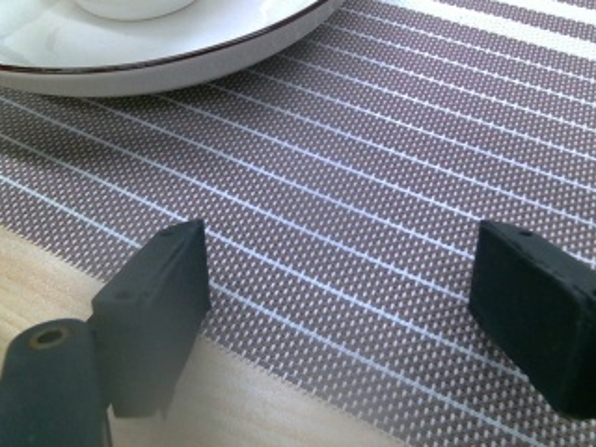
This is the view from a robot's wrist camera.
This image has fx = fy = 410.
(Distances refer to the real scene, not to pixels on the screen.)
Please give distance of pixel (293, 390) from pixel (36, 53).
about 0.145 m

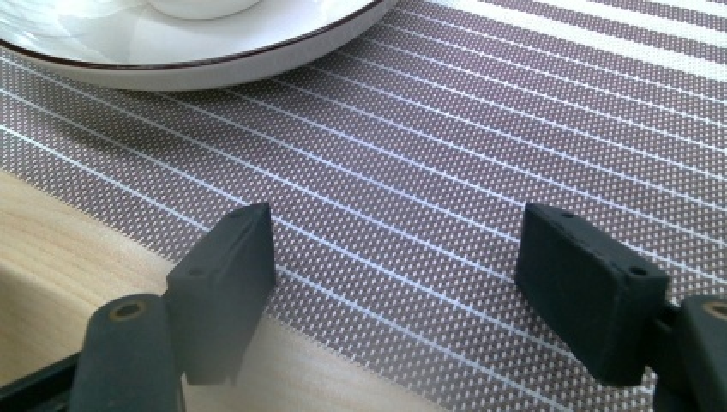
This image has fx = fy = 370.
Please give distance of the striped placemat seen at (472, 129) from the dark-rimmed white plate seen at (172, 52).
about 0.117 m

